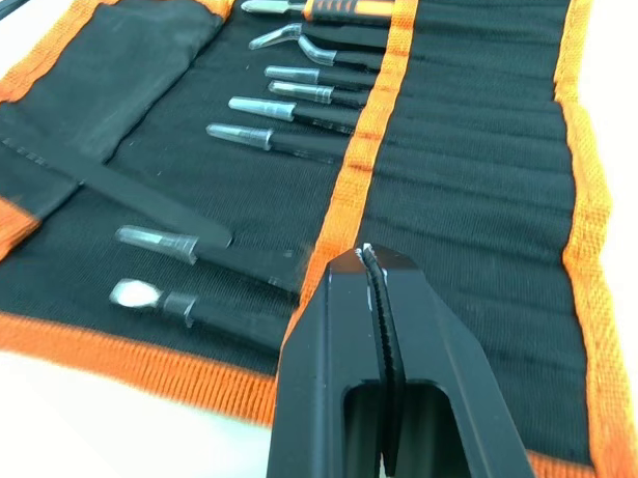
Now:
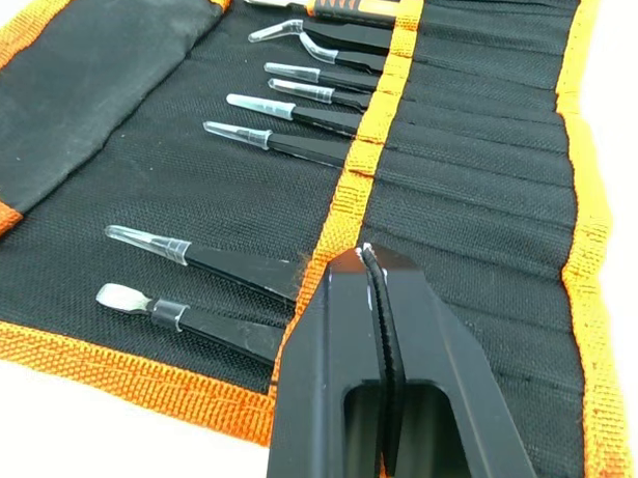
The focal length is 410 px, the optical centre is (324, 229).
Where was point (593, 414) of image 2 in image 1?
[597, 392]
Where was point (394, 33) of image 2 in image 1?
[390, 32]
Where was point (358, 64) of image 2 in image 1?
[356, 64]
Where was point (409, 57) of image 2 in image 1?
[405, 55]
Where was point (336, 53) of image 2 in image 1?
[334, 55]
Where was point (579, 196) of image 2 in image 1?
[577, 180]
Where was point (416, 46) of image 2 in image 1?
[412, 43]
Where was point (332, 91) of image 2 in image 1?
[331, 91]
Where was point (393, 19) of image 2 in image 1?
[389, 18]
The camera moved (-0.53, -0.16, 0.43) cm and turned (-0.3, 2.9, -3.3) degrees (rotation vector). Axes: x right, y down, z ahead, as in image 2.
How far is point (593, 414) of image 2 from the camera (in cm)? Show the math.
Same point in image 1: (597, 392)
Lens distortion: small
Corrected for the turn = (597, 392) rotated by (0.3, -2.9, 3.3) degrees = (558, 399)
Shift in x = 558 - 593 = -35 px
Pixels from centre = 558 - 324 = 234 px
Depth = (focal length * move right - pixels from centre * move ahead) / shift = (410 * (-0.53) - 234 * 0.43) / (-35) = (-217.3 - 100.62) / (-35) = -317.92 / (-35) = 9.1 cm
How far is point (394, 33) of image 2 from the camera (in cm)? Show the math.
Same point in image 1: (390, 32)
Lens distortion: small
Corrected for the turn = (390, 32) rotated by (0.3, -2.9, 3.3) degrees = (380, 34)
Shift in x = 380 - 394 = -14 px
Pixels from centre = 380 - 324 = 56 px
Depth = (focal length * move right - pixels from centre * move ahead) / shift = (410 * (-0.53) - 56 * 0.43) / (-14) = (-217.3 - 24.08) / (-14) = -241.38 / (-14) = 17.2 cm
